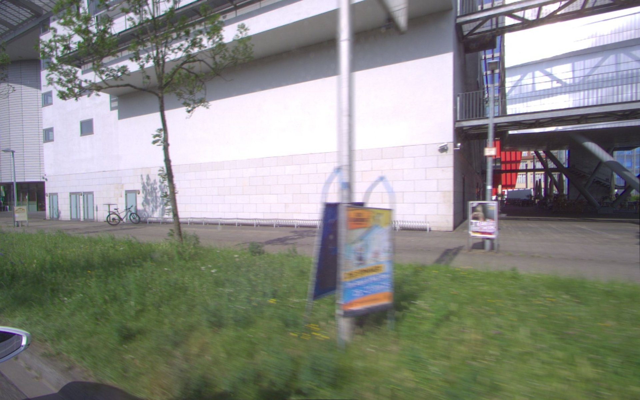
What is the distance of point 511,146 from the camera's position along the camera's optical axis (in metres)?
18.9

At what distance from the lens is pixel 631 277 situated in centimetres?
562

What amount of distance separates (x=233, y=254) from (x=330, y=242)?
411 centimetres

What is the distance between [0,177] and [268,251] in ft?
151

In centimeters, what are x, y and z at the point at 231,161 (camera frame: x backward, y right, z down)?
(-1825, -495, -240)

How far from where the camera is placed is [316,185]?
15.8 metres

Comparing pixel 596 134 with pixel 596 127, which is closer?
pixel 596 127

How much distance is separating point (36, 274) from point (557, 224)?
17.7 metres

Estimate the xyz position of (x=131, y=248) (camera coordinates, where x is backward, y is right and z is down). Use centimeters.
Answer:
(-774, -446, 97)

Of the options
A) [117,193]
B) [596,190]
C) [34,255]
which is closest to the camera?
[34,255]

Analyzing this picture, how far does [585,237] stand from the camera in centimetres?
1061

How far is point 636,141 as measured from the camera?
1625 cm

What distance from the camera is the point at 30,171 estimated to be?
117ft

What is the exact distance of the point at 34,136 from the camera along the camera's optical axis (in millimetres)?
35560

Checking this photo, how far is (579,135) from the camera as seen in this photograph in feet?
47.8

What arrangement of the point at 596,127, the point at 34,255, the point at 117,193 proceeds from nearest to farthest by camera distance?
1. the point at 34,255
2. the point at 596,127
3. the point at 117,193

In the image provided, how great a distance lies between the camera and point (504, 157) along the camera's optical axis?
183ft

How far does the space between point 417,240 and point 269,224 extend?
872cm

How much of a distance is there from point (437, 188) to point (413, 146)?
6.27 feet

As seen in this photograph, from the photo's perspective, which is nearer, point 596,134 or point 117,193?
point 596,134

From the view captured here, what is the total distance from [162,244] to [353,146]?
21.5ft

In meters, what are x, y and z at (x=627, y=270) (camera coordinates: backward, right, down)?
(-6.17, 5.79, 1.17)

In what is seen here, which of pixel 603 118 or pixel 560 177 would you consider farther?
pixel 560 177
